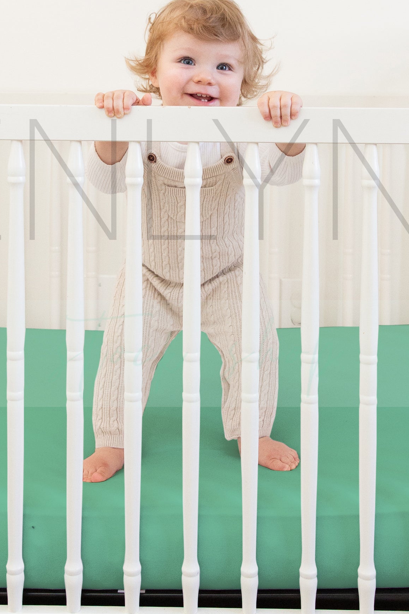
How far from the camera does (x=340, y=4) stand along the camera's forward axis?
5.49 ft

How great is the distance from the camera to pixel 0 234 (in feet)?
5.31

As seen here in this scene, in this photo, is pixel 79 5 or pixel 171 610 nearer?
pixel 171 610

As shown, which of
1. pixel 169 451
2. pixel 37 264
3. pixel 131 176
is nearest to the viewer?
pixel 131 176

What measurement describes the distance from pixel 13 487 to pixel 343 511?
1.18 ft

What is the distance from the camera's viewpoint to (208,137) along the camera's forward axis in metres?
0.85

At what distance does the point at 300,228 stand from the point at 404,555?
2.62ft

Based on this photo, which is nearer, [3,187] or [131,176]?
[131,176]

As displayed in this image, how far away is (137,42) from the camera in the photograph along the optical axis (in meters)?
1.68

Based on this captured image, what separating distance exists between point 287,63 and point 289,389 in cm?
77

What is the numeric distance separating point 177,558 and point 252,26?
113 centimetres

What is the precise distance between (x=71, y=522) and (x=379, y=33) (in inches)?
47.7

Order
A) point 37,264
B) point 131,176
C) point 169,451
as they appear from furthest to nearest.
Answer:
1. point 37,264
2. point 169,451
3. point 131,176

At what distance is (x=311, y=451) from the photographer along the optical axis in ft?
2.89

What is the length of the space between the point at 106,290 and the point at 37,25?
0.67m

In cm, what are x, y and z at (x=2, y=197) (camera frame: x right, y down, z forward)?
(-40, -22, 163)

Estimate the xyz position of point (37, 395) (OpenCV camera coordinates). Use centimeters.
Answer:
(-22, 12, 112)

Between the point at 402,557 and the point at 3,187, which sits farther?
the point at 3,187

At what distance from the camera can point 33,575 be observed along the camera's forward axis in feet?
3.06

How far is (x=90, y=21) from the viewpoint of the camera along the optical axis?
1.67 m

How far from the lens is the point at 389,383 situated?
1105 mm

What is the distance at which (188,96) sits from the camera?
42.7 inches

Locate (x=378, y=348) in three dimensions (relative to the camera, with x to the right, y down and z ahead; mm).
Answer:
(237, 56, 1147)
